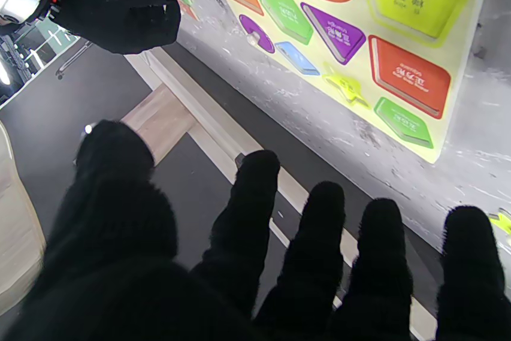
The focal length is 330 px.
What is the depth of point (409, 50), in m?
0.163
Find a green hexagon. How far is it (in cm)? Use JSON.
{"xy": [278, 3], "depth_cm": 22.4}
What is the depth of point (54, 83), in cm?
104.0
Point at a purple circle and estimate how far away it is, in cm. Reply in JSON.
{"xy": [252, 27], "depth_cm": 29.1}
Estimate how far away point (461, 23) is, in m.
0.128
